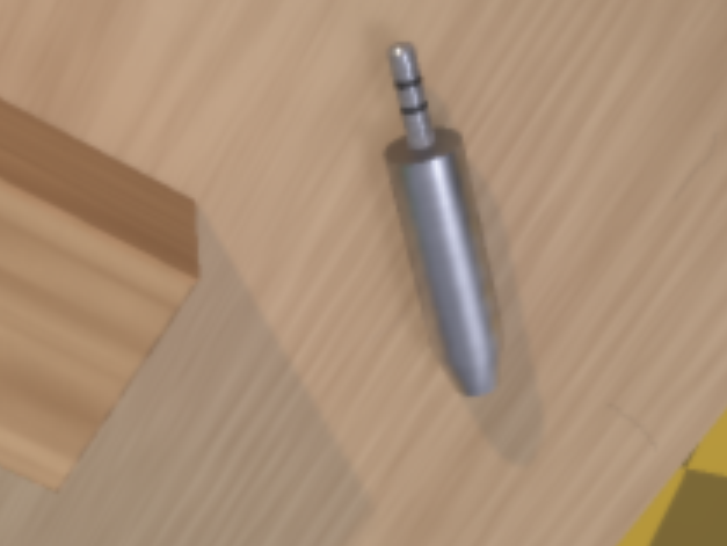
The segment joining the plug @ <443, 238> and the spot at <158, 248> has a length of 1.5 inches.
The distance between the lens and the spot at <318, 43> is 7.3 inches.
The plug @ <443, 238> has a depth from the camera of 7.4 inches.
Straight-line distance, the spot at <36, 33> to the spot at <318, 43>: 1.4 inches.
